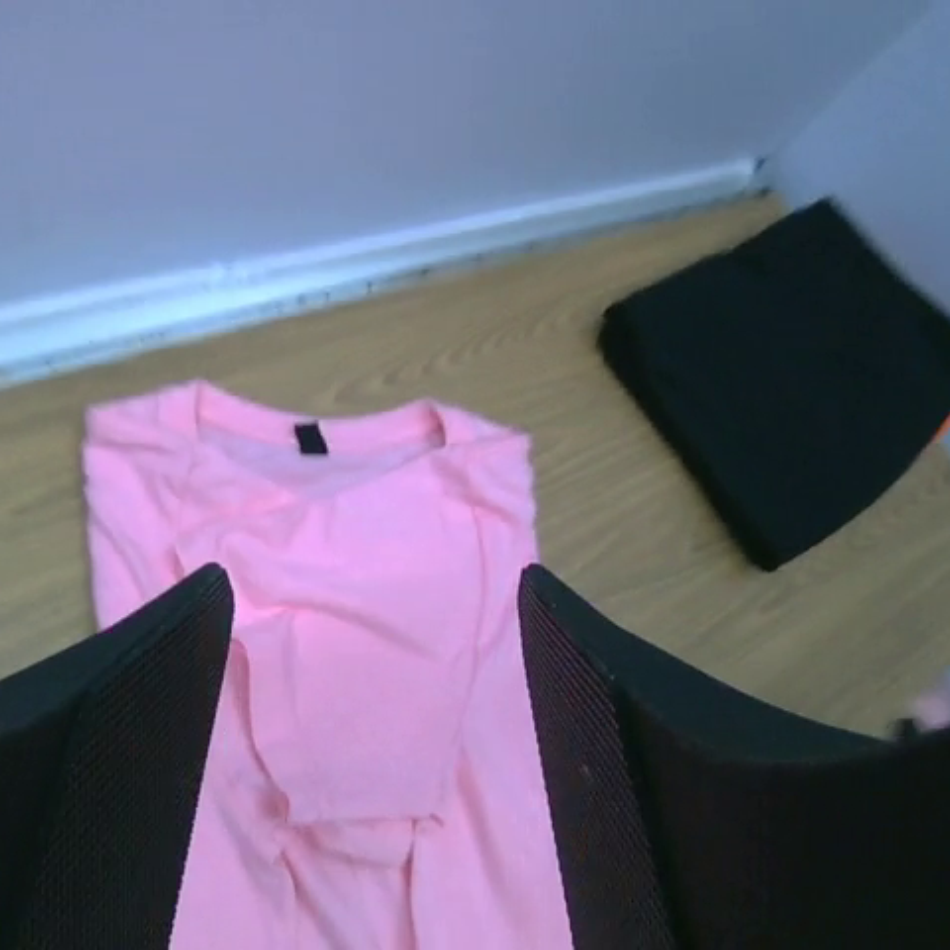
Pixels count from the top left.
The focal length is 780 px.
Compared with panning left, does panning the camera right carry less or more chance of the small dark neck label located at (311, 440) blocking the middle of the view?
a) less
b) more
Answer: a)
Which way should the small dark neck label located at (311, 440) slide to reach the farther side edge of the photo, right or left?
a) right
b) left
Answer: a)
